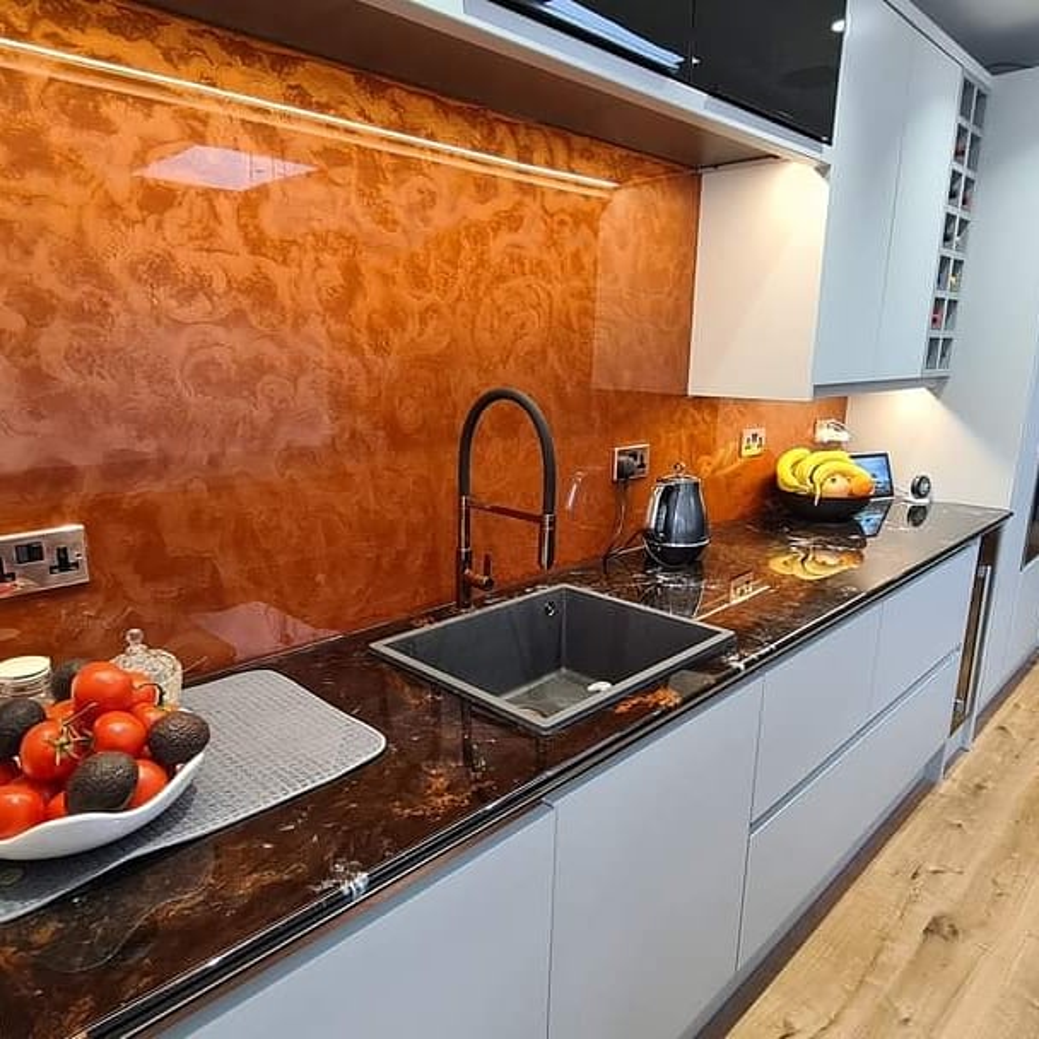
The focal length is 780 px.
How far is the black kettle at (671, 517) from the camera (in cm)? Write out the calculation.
Endpoints: (679, 464), (678, 568)
Real span ≈ 25.6 cm
Span in the image = √((679 - 678)² + (568 - 464)²) = 104 px
Distance = focal length × real span / span in the image = 780 × 25.6 / 104 = 192.0 cm
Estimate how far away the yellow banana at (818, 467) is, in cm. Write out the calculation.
Endpoints: (795, 477), (847, 454)
Real span ≈ 18.6 cm
Span in the image = √((847 - 795)² + (477 - 454)²) = 57 px
Distance = focal length × real span / span in the image = 780 × 18.6 / 57 = 254.5 cm
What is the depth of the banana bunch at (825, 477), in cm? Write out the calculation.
Endpoints: (775, 474), (874, 480)
Real span ≈ 32.2 cm
Span in the image = √((874 - 775)² + (480 - 474)²) = 99 px
Distance = focal length × real span / span in the image = 780 × 32.2 / 99 = 253.7 cm
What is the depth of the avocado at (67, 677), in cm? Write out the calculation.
Endpoints: (78, 658), (56, 700)
Real span ≈ 5.8 cm
Span in the image = √((78 - 56)² + (700 - 658)²) = 47 px
Distance = focal length × real span / span in the image = 780 × 5.8 / 47 = 96.3 cm
